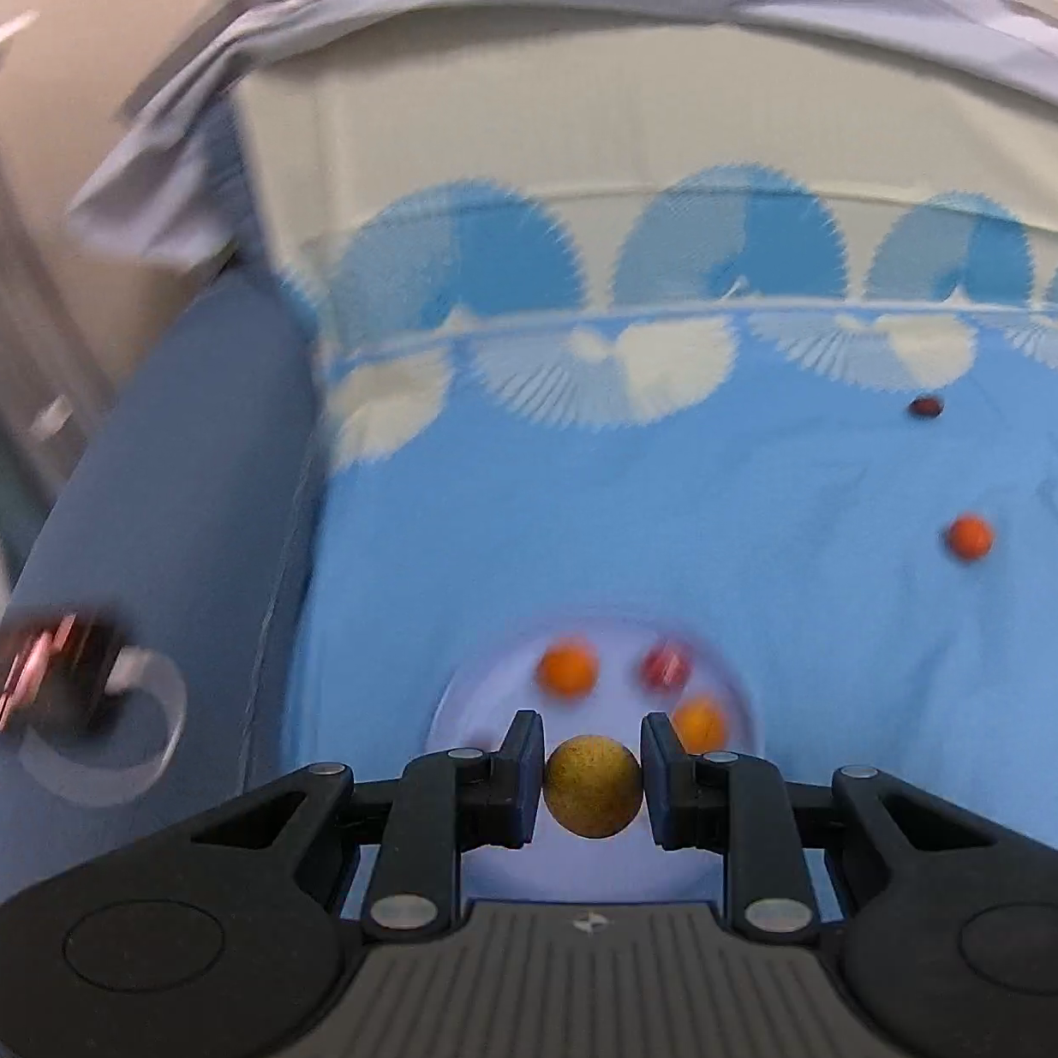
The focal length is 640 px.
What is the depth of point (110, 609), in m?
0.296
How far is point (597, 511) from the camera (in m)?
0.516
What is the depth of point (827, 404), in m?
0.570
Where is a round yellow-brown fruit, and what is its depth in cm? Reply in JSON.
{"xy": [593, 779], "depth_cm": 12.8}
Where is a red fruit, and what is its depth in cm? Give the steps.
Pixel: (664, 671)
Opposite edges: (640, 667), (692, 667)
Apparent size = 692 − 640 = 52 px
True size ≈ 3.3 cm
Distance = focal length × true size / apparent size = 640 × 3.3 / 52 = 40.6 cm
